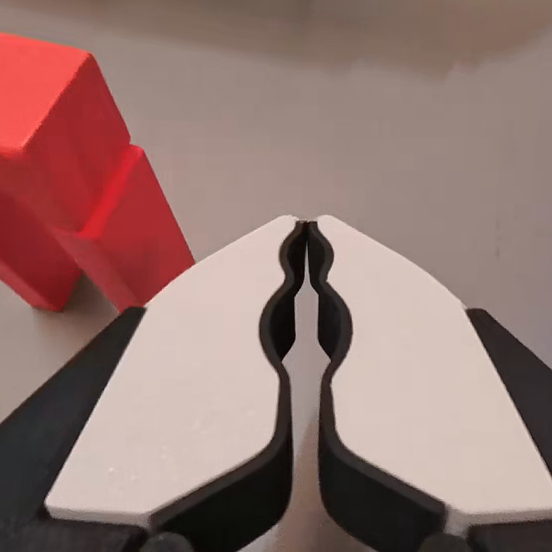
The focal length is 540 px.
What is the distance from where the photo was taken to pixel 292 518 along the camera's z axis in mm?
185

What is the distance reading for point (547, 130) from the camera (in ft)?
0.803

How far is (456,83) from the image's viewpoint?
261 mm

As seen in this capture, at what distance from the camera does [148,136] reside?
261 mm

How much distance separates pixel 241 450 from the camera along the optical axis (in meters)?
0.072

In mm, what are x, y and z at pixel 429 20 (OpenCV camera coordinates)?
(84, -138, 282)

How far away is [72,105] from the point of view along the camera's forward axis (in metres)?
0.116

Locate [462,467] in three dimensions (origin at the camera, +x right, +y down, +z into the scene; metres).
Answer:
(0.024, 0.024, 0.069)

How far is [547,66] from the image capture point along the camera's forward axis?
262mm

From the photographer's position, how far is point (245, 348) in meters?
0.088

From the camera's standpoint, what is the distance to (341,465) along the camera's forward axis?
0.071 m
